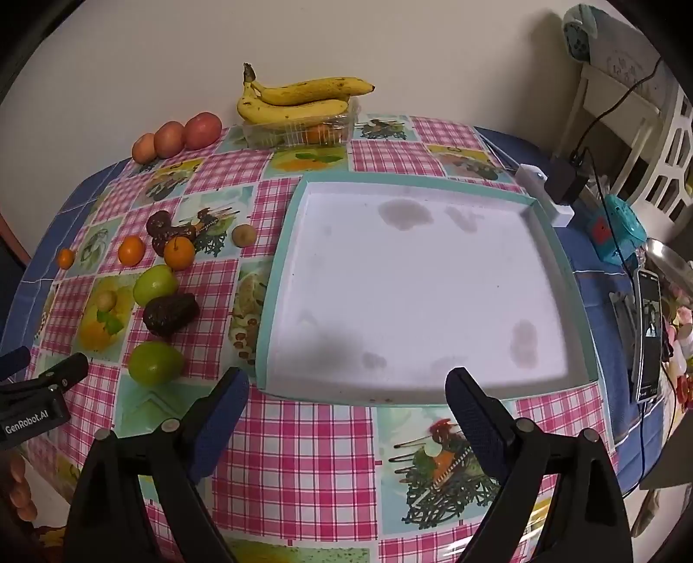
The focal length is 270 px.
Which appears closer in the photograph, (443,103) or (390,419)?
(390,419)

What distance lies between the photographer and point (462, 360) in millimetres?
195

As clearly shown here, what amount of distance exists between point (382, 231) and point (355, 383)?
0.152 m

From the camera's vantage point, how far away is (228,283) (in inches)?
9.40

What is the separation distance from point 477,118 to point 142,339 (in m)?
0.683

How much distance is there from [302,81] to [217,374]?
510 mm

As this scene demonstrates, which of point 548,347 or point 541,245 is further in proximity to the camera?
point 541,245

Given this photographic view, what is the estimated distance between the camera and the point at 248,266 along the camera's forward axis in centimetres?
24.8

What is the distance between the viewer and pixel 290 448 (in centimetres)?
16.6

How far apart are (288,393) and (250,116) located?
0.370m

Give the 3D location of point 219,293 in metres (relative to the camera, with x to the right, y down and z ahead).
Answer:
(-0.120, -0.003, 0.234)

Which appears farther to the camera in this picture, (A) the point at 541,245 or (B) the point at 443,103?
(B) the point at 443,103

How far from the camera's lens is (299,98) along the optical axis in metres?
0.324

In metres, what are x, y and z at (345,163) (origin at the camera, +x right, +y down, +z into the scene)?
(0.001, -0.178, 0.324)

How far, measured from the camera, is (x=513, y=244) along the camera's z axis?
0.255 m

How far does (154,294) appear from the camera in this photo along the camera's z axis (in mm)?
203

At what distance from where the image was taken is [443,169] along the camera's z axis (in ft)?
1.038

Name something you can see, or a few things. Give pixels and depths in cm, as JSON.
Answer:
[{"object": "white tray", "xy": [559, 256], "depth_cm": 22.2}]
